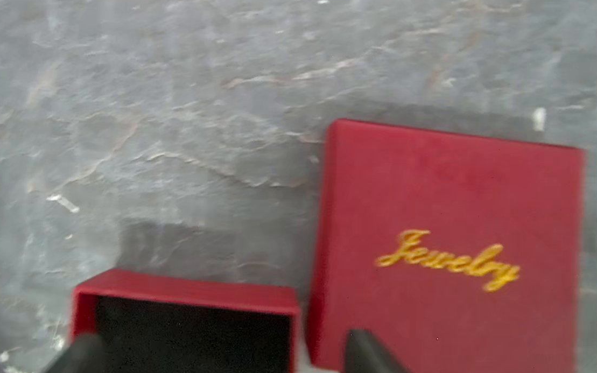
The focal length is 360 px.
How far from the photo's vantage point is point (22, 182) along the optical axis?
0.149m

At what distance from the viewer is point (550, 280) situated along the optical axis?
0.145m

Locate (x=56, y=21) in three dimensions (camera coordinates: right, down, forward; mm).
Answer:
(-117, -75, 149)

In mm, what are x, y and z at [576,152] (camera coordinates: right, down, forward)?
(93, -13, 146)

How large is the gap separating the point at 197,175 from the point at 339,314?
0.249 feet

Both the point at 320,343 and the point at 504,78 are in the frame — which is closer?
the point at 320,343

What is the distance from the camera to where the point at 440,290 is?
0.142m

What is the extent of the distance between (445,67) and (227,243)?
0.116 metres

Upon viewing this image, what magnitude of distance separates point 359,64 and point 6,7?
0.174m

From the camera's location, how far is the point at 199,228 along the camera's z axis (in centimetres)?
15.6

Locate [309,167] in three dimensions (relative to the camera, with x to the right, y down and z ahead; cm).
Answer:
(0.3, -0.8, 16.0)

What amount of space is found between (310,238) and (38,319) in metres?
0.127

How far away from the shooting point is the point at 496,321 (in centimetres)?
14.3

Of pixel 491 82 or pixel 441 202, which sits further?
pixel 491 82

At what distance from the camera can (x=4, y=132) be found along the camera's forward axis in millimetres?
148

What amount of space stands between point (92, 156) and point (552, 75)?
0.199 meters

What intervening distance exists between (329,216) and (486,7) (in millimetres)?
108

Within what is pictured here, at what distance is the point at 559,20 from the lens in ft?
0.549

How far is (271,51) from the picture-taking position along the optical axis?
158mm

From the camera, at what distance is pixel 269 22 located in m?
0.158

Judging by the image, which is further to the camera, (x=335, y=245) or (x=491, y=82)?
(x=491, y=82)
